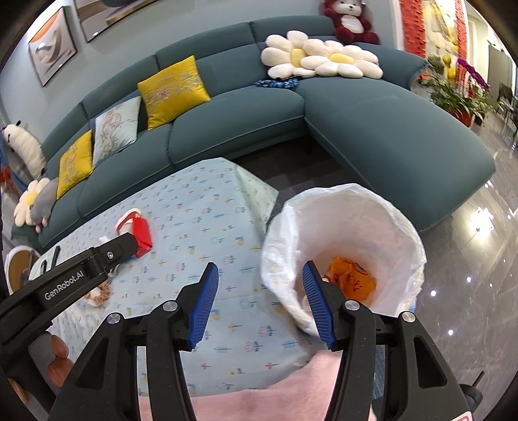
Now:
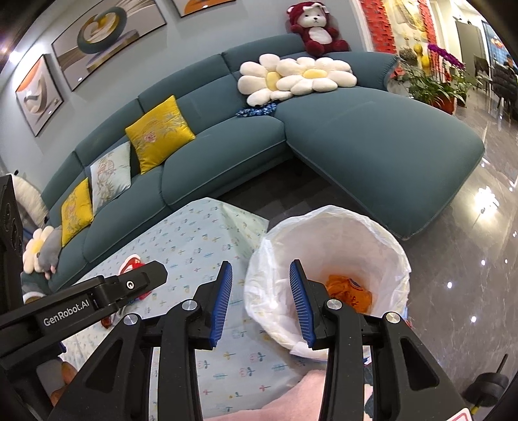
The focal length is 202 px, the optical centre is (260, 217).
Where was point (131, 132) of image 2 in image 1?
[143, 87]
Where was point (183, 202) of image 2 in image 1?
[190, 162]
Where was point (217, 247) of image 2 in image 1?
[229, 208]
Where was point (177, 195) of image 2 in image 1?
[185, 154]
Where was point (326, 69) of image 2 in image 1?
[353, 56]
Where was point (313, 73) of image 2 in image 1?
[339, 58]
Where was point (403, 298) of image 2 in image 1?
[417, 287]
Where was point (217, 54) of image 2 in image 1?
[244, 22]
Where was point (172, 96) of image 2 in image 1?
[192, 56]
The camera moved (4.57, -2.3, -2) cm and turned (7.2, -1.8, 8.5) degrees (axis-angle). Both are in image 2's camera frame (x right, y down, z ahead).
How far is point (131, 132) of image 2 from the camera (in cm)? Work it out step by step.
Match in image 1: (143, 87)
Lens distortion: too large to triangulate
Depth ≈ 109.7 cm
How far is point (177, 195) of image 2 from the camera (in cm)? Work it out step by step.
Match in image 1: (185, 154)
Lens distortion: too large to triangulate
Depth ≈ 90.7 cm
